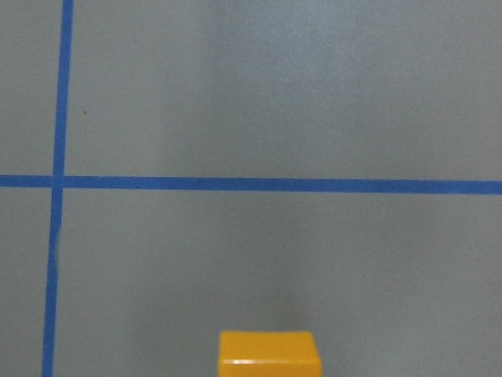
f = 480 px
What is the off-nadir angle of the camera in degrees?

~8 degrees

